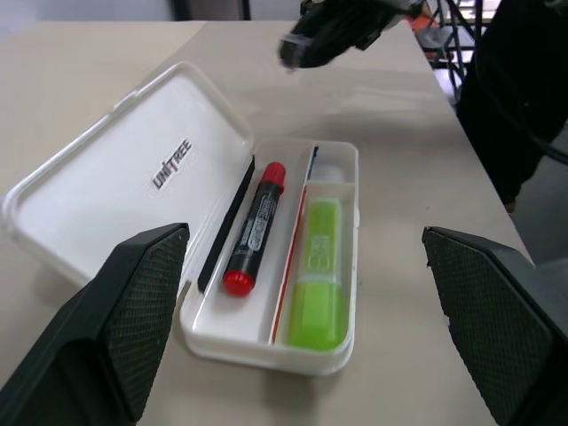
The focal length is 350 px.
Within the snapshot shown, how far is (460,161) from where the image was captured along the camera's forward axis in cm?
31.3

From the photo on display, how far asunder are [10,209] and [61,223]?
0.02 meters

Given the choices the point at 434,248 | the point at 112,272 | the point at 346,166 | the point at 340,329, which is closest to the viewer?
the point at 112,272

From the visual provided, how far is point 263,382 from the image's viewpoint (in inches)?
6.90

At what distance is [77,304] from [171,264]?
2.9 centimetres

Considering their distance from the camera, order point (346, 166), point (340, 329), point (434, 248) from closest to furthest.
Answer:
point (434, 248) < point (340, 329) < point (346, 166)

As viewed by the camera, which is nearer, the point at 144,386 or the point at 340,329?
the point at 144,386

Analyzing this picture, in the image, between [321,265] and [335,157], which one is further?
[335,157]

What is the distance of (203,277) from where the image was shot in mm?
211

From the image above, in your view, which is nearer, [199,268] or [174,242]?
[174,242]

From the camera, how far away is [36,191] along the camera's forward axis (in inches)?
5.92

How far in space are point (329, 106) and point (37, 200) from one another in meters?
0.32

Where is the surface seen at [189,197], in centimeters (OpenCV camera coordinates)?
(-5.9, -1.1, 22.0)

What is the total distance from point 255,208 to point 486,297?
7.48 inches

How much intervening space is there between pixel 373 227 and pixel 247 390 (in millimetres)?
139

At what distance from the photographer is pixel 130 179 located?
0.19 meters

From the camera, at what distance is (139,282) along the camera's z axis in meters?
0.07

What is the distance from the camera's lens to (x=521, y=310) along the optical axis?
0.06 m

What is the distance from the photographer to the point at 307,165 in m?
0.30

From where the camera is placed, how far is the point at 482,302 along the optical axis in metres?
0.07

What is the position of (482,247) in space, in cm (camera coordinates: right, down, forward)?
(4.4, 0.7, 7.6)

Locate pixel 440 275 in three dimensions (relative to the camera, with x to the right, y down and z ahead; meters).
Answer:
(0.042, 0.016, 0.092)

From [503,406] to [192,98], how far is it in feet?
0.80
